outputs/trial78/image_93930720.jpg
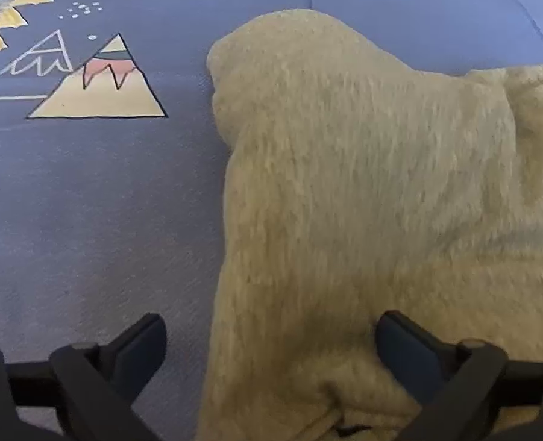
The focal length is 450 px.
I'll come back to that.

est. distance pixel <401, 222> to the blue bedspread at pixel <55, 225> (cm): 15.8
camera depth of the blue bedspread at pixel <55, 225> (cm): 20.2
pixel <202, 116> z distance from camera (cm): 25.8
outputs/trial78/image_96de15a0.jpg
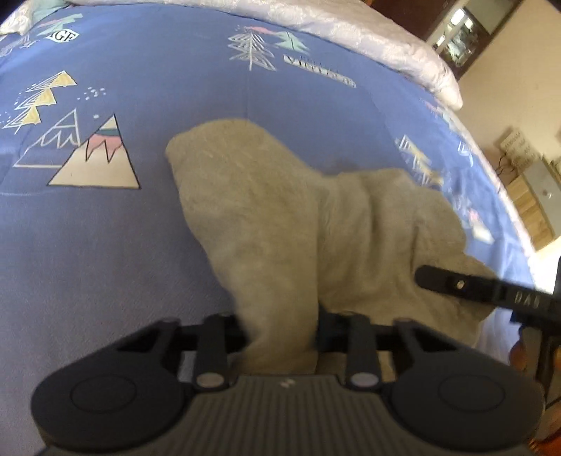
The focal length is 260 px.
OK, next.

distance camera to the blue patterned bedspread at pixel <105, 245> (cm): 15.2
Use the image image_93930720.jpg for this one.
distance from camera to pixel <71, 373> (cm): 8.3
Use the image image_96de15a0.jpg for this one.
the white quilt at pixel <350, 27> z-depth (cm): 58.2
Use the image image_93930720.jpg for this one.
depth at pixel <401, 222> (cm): 15.3
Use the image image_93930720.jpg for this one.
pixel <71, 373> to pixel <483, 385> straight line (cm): 8.2
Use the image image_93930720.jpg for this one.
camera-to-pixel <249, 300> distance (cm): 12.7
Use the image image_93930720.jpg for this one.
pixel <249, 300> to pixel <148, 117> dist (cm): 16.5
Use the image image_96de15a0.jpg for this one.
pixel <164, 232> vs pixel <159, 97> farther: pixel <159, 97>
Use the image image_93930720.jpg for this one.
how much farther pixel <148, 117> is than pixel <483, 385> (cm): 17.7
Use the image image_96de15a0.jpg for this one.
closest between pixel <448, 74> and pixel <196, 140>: pixel <196, 140>
